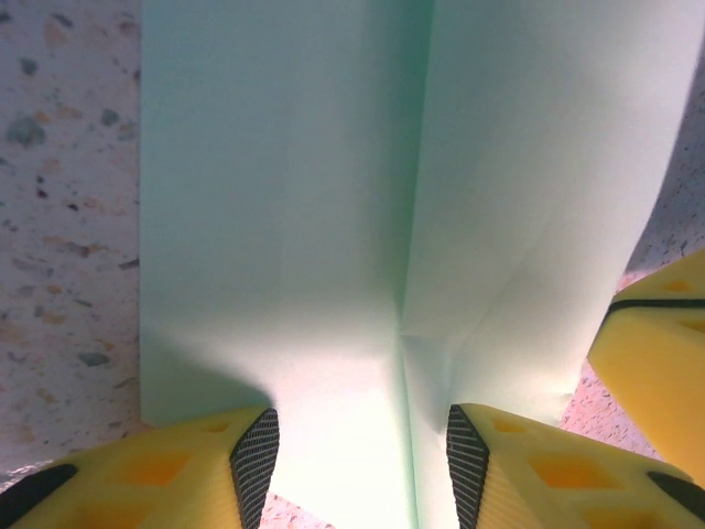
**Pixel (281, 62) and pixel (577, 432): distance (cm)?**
roughly 18.9 centimeters

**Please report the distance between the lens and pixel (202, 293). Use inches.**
roughly 2.8 inches

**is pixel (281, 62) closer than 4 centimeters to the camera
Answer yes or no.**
no

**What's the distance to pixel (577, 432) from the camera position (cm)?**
roughly 18.0 centimeters

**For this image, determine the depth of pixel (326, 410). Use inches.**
roughly 3.8 inches

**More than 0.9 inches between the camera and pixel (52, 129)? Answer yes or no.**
yes

